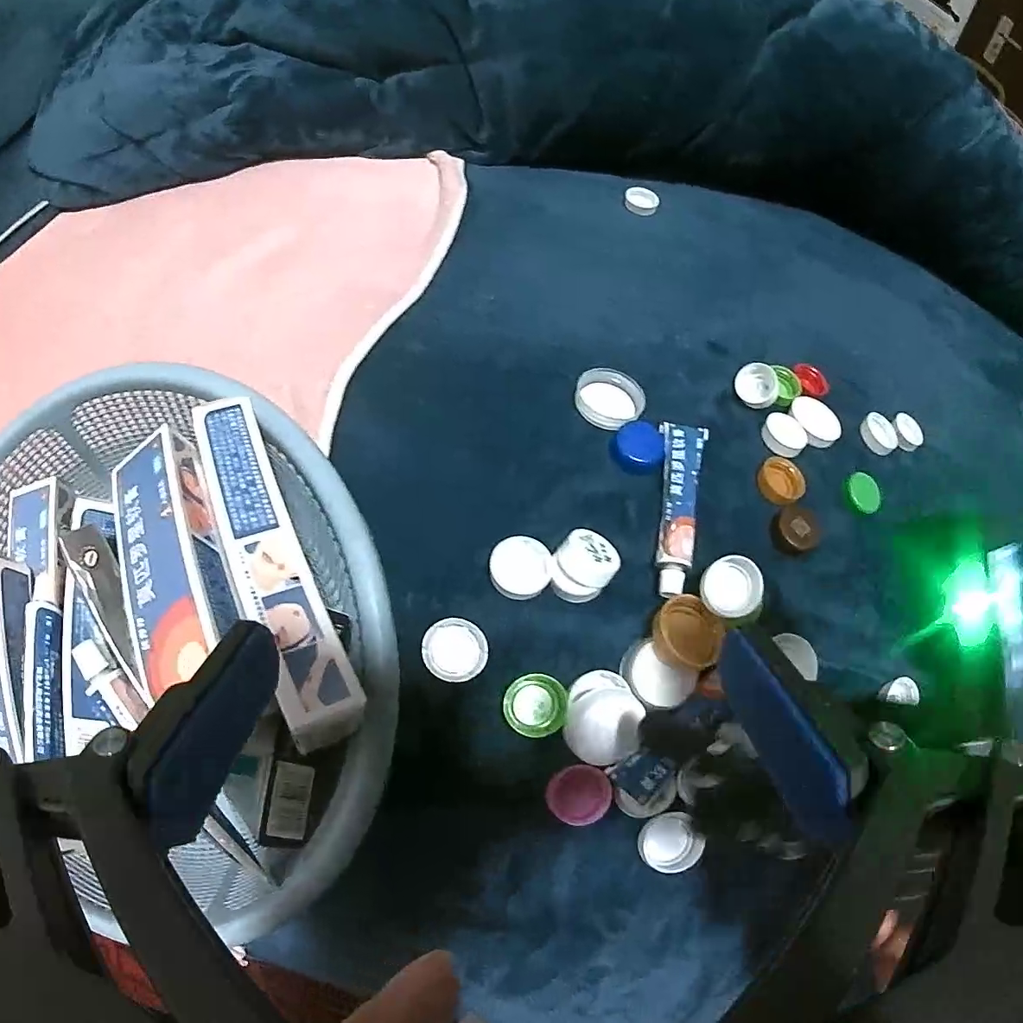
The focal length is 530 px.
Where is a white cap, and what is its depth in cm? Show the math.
Position in the image: (517, 564)
Opposite edges: (519, 536), (519, 600)
Span in pixels = 600 - 536 = 64 px
True span ≈ 3.1 cm
Distance from the camera = focal length · true span / span in pixels = 530 · 3.1 / 64 = 25.7 cm
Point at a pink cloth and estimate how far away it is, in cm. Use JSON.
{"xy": [316, 252], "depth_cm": 34.5}
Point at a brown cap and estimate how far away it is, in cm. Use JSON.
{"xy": [777, 479], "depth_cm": 27.8}
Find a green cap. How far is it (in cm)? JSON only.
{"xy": [537, 701], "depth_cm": 22.2}
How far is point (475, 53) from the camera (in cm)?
34.2
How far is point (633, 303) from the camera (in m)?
0.346
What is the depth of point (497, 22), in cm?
31.7
